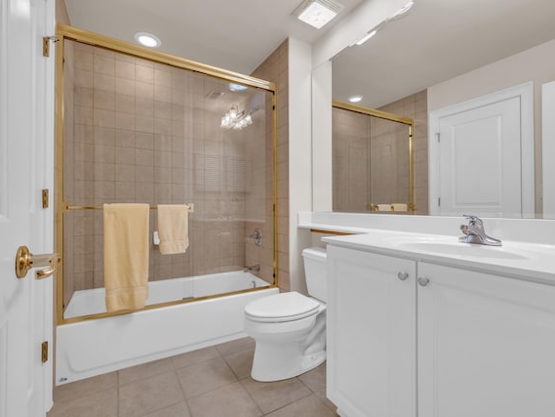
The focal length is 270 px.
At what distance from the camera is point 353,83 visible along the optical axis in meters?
2.03

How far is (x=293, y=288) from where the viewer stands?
2153mm

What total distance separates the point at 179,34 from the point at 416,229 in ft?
7.31

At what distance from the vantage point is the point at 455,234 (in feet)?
4.39

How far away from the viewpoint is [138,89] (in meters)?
1.99

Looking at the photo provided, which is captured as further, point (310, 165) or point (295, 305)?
point (310, 165)

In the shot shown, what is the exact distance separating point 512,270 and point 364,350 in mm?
591

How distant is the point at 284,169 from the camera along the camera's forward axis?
2.21 meters

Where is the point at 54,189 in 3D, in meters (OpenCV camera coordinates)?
(-1.17, -0.10, 1.40)

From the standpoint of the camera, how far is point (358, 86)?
2005mm

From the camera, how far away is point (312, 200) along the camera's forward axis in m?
2.26

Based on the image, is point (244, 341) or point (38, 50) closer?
point (38, 50)

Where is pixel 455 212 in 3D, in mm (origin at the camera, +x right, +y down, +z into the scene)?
(916, 20, 1382)

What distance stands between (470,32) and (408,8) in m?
0.44

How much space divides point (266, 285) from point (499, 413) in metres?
1.71

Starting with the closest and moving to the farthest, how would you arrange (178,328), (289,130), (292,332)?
1. (292,332)
2. (178,328)
3. (289,130)

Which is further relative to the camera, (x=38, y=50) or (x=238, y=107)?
(x=238, y=107)

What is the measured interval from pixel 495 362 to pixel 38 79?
2.07m

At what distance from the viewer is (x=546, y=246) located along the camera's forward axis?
3.38 feet

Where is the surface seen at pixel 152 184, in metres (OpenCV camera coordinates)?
(-0.96, -0.19, 2.06)

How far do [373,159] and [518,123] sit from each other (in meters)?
0.83

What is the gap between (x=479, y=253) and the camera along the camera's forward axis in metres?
1.02

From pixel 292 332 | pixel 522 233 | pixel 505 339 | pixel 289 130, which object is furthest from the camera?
pixel 289 130
